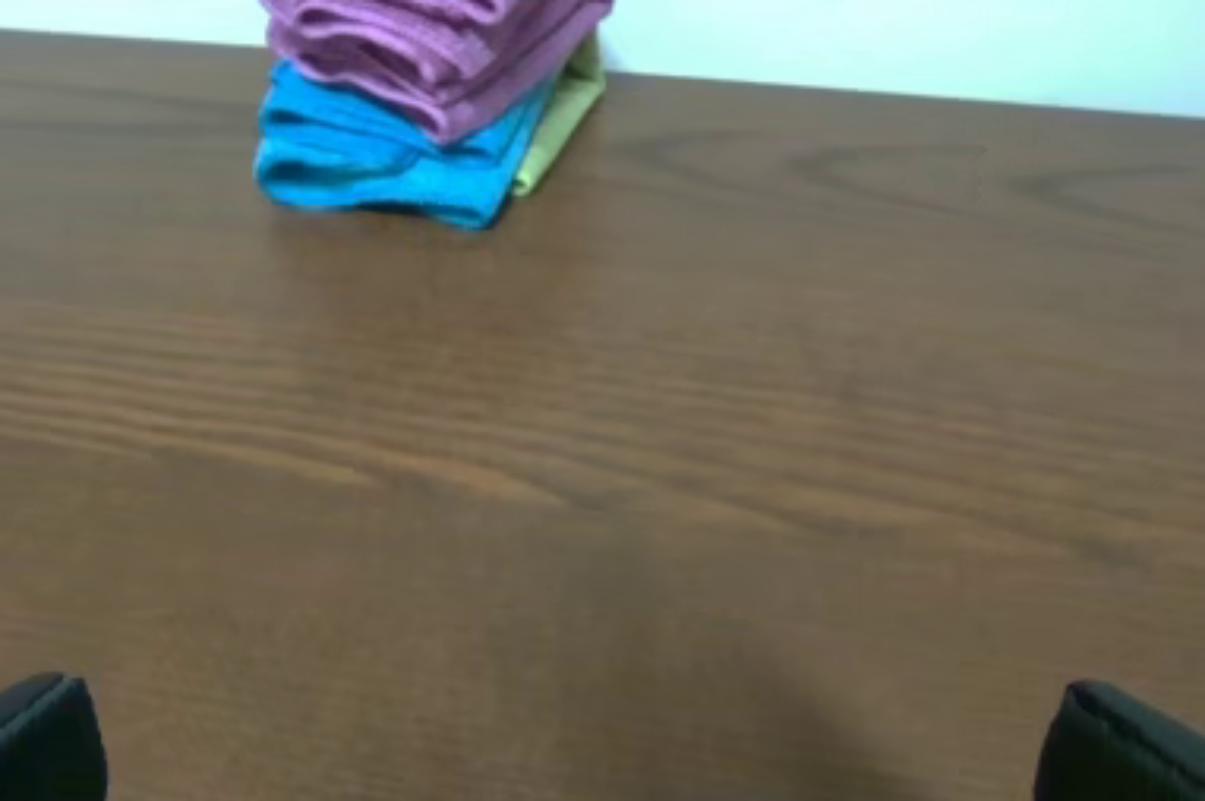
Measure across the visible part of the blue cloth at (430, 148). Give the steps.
Real size ≈ 11.5 cm
Opposite edges: (264, 137), (522, 155)
Size in the image = √((522 - 264)² + (155 - 137)²) = 259 px
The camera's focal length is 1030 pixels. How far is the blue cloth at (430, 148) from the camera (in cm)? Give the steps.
Distance = focal length × real size / size in the image = 1030 × 11.5 / 259 = 45.7 cm
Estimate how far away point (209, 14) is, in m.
0.626
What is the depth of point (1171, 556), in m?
0.318
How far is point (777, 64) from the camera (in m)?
0.616
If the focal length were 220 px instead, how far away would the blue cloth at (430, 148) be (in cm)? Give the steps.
Distance = focal length × real size / size in the image = 220 × 11.5 / 259 = 9.8 cm
